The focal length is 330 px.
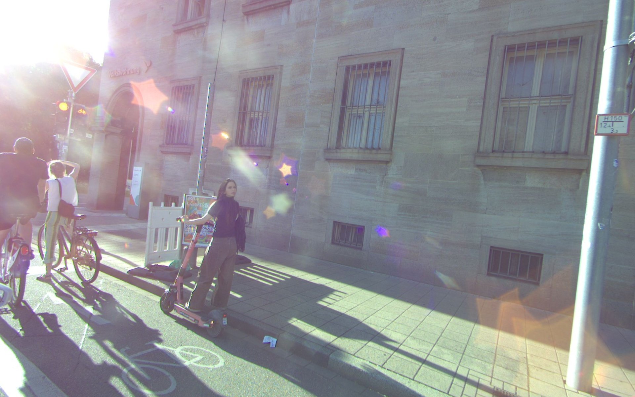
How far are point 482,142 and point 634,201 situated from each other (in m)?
2.39

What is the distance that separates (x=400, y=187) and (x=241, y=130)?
16.4 ft

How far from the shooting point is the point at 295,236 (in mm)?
8315

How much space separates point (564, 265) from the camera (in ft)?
18.0

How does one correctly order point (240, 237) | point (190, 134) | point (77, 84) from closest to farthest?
point (240, 237) < point (77, 84) < point (190, 134)

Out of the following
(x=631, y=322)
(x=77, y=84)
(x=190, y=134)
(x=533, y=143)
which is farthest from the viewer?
(x=190, y=134)

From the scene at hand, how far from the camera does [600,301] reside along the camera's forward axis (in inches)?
120

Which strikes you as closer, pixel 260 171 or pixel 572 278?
pixel 572 278

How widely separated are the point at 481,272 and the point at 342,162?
12.1ft

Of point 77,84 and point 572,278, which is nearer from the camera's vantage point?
point 572,278

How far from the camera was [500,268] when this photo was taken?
6033 mm

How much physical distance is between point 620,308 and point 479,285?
196cm

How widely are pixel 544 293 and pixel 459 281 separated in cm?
134

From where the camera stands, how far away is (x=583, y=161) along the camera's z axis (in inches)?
210

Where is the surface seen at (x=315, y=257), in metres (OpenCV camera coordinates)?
(-0.09, 1.17, 7.94)

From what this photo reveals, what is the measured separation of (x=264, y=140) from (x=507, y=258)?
6.38 m

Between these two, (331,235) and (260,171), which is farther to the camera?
(260,171)

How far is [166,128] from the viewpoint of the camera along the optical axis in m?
11.3

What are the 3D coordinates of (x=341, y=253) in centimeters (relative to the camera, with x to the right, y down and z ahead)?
(52, 103, 760)

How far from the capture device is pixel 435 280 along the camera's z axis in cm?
649

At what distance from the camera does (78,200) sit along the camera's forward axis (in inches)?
193

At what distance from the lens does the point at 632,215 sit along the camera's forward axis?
5.06 meters

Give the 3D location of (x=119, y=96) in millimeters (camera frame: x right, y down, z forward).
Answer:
(-8098, -4328, 13255)
